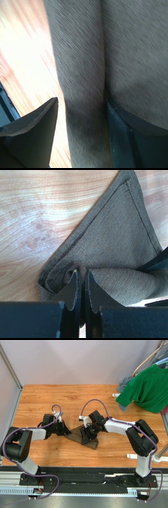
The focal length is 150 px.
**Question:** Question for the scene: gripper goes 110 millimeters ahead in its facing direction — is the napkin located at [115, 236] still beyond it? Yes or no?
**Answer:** No

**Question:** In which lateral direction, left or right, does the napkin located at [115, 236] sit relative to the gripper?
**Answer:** Right

